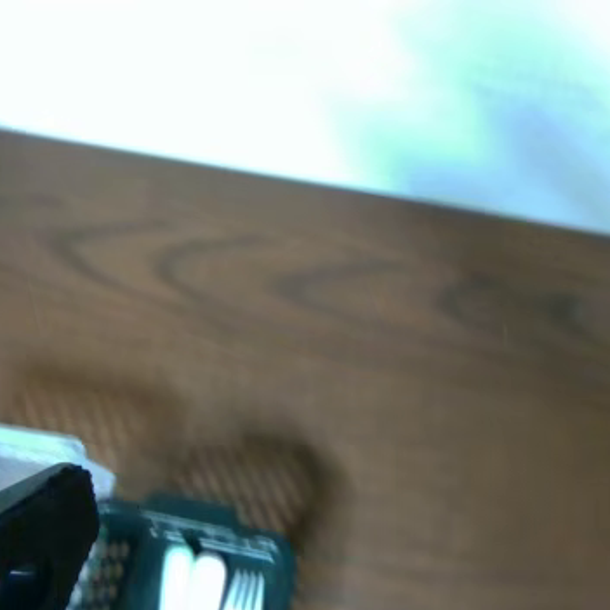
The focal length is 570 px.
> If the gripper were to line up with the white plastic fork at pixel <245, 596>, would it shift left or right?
My answer: left.
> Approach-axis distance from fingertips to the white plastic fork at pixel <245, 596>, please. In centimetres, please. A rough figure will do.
I'd say 19 centimetres.
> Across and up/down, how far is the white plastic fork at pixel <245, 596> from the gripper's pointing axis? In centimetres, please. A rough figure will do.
The gripper should go 7 centimetres to the left and 26 centimetres down.
